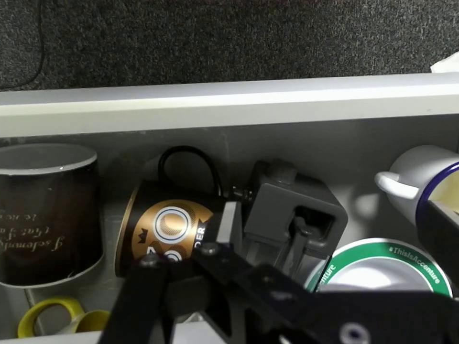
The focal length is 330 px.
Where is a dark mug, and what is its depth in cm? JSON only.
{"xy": [39, 220], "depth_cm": 25.3}
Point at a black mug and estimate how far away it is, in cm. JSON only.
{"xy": [166, 224], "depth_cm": 26.6}
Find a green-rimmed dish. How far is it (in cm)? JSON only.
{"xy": [374, 249], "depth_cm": 33.9}
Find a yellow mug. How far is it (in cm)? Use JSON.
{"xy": [92, 321], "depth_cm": 33.4}
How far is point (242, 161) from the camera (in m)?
0.326
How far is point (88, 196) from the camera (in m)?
0.277
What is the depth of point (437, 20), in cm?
98.6
